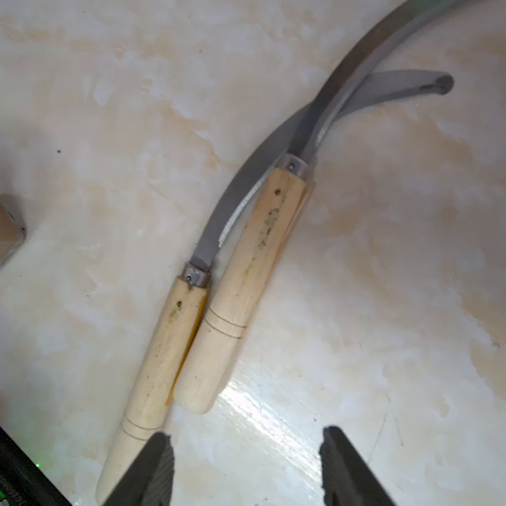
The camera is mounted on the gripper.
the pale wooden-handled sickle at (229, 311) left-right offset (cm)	left: 1.1
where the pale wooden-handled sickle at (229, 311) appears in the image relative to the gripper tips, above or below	above
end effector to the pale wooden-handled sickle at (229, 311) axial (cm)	8.3
